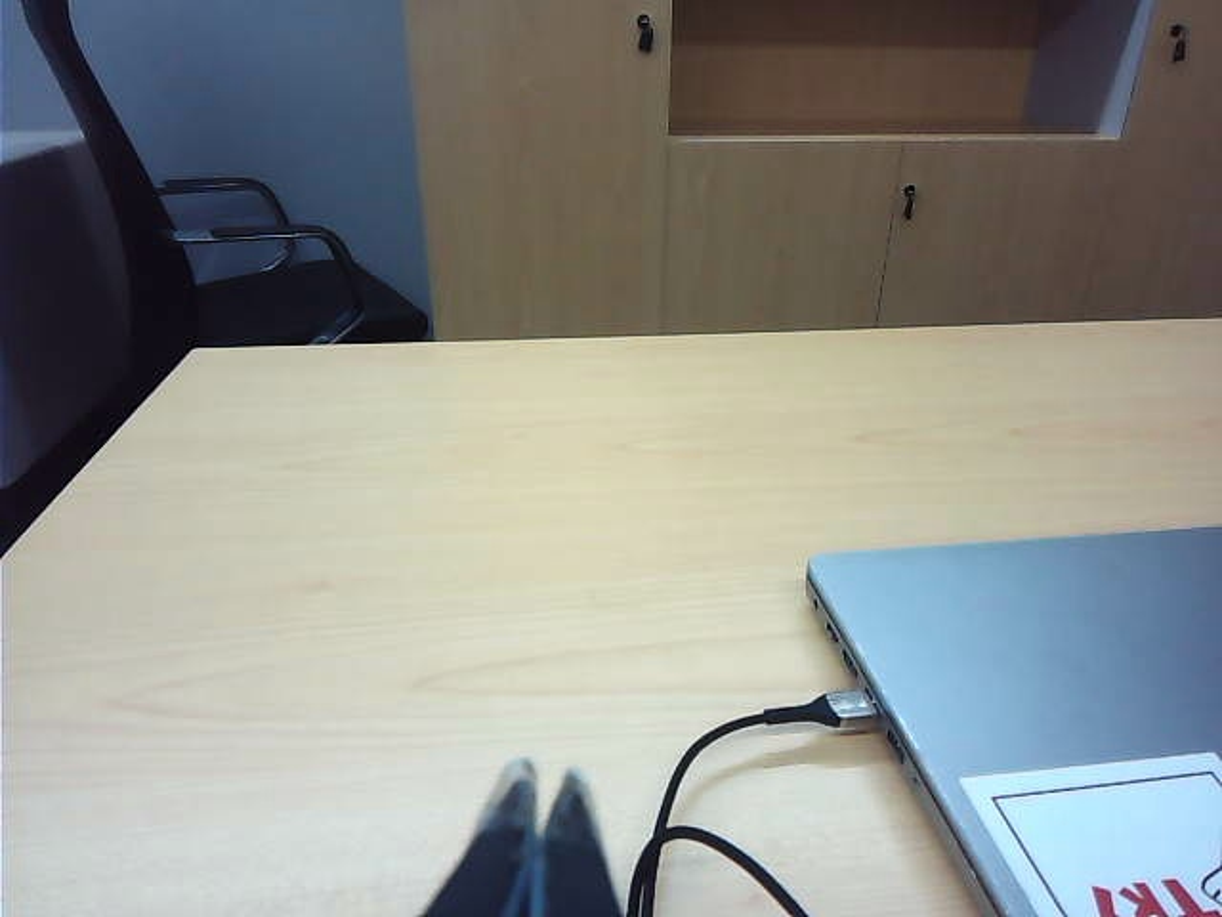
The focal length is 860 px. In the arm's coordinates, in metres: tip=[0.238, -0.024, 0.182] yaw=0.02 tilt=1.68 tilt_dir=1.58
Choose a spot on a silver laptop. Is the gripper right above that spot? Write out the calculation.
Silver laptop: pixel (1012, 658)
Going straight down, the gripper lands: below the image
Offset right in the image ~ 0.153 m
Offset up in the image ~ 0.204 m
Image right, in the arm's axes = (cos(yaw), sin(yaw)) = (cos(0.02), sin(0.02)) = (1.000, 0.020)
Image up, in the arm's axes = (-sin(yaw), cos(yaw)) = (-0.020, 1.000)
Move = offset right * image right + offset up * image up = 0.153 * (1.000, 0.020) + 0.204 * (-0.020, 1.000) = (0.149, 0.207) m
Goal = tip + move = (0.238, -0.024) + (0.149, 0.207) = (0.387, 0.183) m
Length of the move = sqrt(0.149**2 + 0.207**2) = 0.255 m
Lined up (within 0.02 m)? 0.255 >= 0.02, so no
